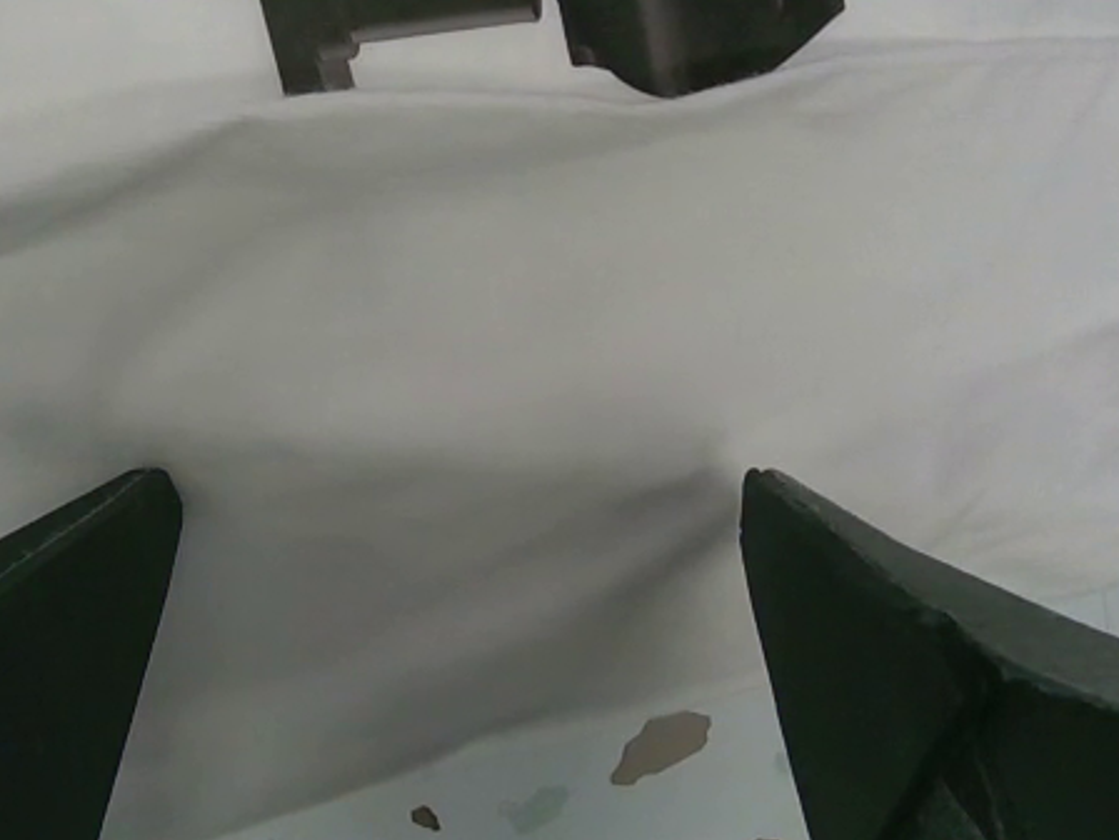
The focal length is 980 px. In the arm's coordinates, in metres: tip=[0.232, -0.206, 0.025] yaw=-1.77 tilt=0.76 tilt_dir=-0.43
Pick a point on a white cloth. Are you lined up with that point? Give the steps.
White cloth: pixel (455, 348)
Where the gripper would land if it went straight down: (438, 469)
Gap right in the image ≈ 0.002 m
Gap up in the image ≈ 0.020 m
Image right, in the arm's axes = (cos(yaw), sin(yaw)) = (cos(-1.77), sin(-1.77)) = (-0.198, -0.980)
Image up, in the arm's axes = (-sin(yaw), cos(yaw)) = (0.980, -0.198)
Move = gap right × image right + gap up × image up = 0.002 × (-0.198, -0.980) + 0.020 × (0.980, -0.198) = (0.019, -0.006) m
Target = tip + move = (0.232, -0.206) + (0.019, -0.006) = (0.251, -0.212) m
Distance to move = √(0.019² + (-0.006)²) = 0.01992 m
Lined up (within 0.02 m)? 0.01992 < 0.02, so yes
